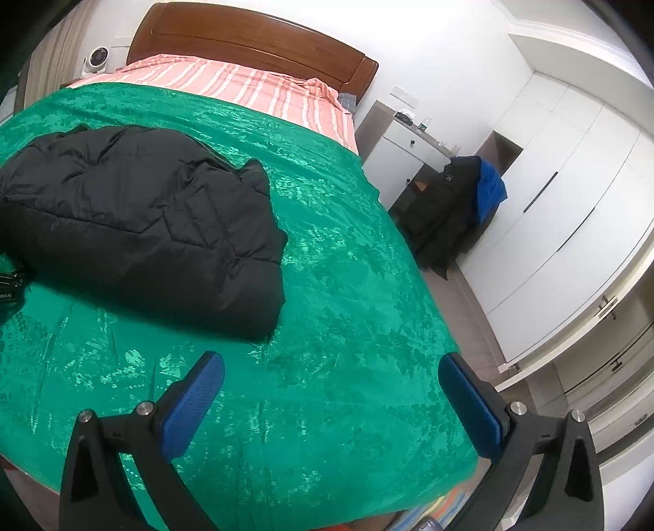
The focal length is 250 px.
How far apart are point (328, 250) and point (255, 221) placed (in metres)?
0.202

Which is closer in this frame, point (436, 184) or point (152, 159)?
point (152, 159)

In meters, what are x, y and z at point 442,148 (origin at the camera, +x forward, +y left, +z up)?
(1.841, -0.995, 1.138)

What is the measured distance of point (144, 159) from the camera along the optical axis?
7.60 inches

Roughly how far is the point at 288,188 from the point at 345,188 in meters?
0.190

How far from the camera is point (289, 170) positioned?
596 mm

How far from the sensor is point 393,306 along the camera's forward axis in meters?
0.423

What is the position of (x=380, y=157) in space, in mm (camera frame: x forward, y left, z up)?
(1666, -379, 881)

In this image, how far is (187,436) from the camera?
0.211ft

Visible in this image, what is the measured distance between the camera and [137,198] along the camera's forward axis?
0.576 ft

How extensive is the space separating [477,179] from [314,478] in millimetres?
1833

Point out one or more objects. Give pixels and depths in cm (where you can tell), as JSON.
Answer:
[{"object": "wooden headboard", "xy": [254, 36]}, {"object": "bedspread", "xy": [327, 326], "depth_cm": 33.4}, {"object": "white nightstand", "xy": [401, 155], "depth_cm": 166.7}]

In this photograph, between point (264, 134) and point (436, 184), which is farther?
point (436, 184)

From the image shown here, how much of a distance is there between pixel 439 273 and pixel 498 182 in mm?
884

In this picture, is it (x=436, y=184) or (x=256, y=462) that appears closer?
(x=256, y=462)

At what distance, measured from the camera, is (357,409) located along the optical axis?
264 mm

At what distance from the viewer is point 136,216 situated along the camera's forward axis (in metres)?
0.173

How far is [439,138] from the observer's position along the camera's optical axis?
79.55 inches
